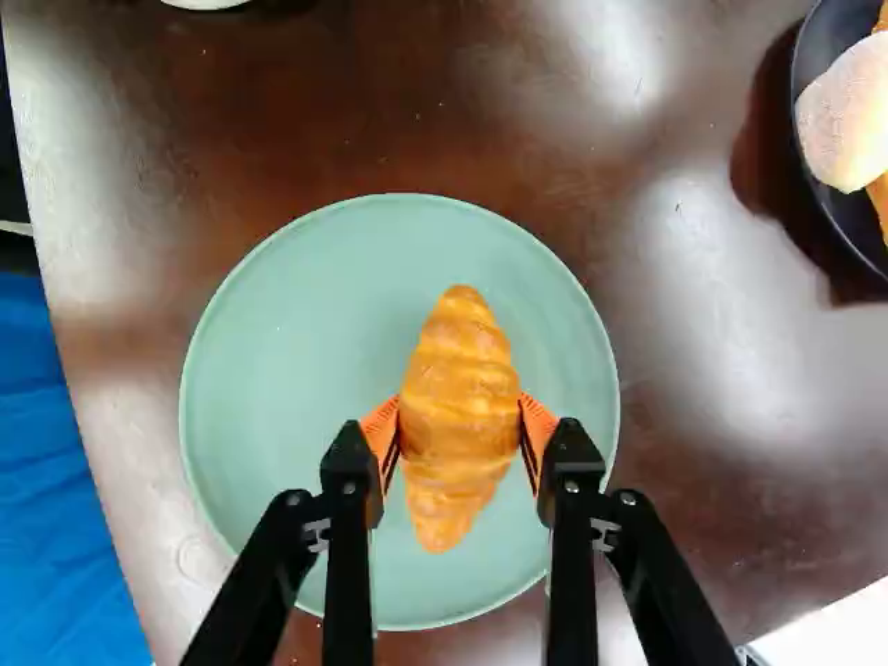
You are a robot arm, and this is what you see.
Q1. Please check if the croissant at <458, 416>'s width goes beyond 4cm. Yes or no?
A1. Yes.

